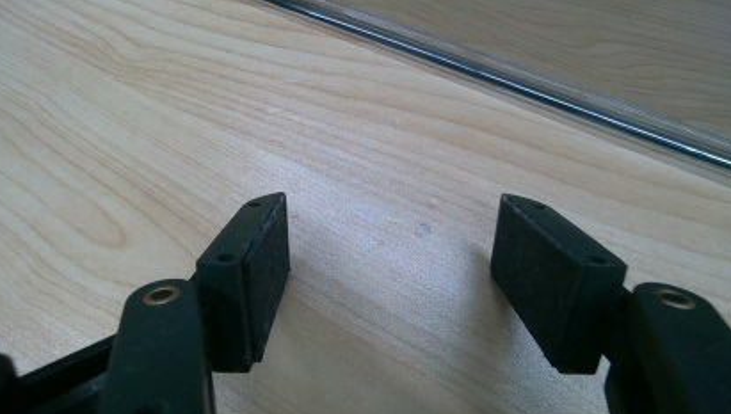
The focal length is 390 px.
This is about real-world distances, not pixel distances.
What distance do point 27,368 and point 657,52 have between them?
227mm

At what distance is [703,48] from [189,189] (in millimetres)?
196

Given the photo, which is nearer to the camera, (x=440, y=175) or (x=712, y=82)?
(x=440, y=175)

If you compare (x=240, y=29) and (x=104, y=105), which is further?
(x=240, y=29)

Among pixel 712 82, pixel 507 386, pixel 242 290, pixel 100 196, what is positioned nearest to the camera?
pixel 242 290

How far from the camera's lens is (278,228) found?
85 millimetres

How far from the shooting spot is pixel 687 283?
0.105 m

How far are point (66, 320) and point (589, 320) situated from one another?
12.0 cm

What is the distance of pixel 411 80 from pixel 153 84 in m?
0.095

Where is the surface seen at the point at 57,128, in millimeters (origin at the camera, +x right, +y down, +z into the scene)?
(-105, -27, 130)

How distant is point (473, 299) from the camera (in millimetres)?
102

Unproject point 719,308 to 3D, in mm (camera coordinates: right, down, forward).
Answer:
(93, 27, 102)

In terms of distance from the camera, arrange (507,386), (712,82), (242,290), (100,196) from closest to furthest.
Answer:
(242,290), (507,386), (100,196), (712,82)

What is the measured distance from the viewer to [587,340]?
0.214 ft

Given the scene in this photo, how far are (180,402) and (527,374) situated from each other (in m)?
0.080

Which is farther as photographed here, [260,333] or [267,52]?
[267,52]

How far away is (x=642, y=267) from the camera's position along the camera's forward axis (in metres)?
0.107

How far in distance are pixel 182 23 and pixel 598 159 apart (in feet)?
0.545

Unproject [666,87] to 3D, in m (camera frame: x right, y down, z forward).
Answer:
(0.109, -0.043, 0.141)

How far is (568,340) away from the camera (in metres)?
0.066

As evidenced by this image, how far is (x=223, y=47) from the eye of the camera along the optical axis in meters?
0.151

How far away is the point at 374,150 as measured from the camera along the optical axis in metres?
0.126

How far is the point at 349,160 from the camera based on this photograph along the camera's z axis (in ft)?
0.407
